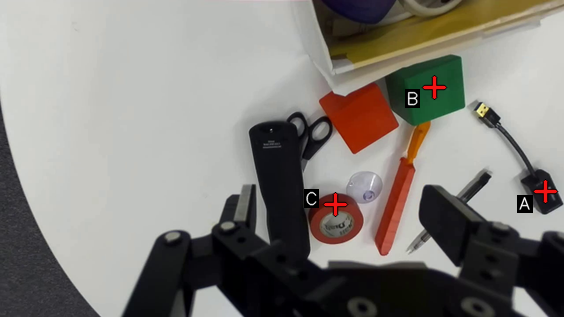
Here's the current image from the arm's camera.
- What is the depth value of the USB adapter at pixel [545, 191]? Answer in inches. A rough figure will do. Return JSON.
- {"result_in": 15}
